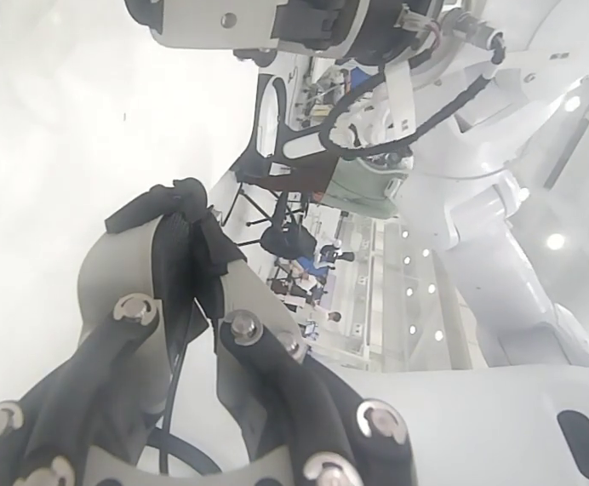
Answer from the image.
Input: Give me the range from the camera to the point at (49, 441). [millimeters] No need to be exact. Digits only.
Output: 57
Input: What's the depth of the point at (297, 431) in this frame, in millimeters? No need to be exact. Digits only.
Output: 69
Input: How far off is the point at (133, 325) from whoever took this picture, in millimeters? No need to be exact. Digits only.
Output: 82
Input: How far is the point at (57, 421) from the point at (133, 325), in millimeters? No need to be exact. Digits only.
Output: 26
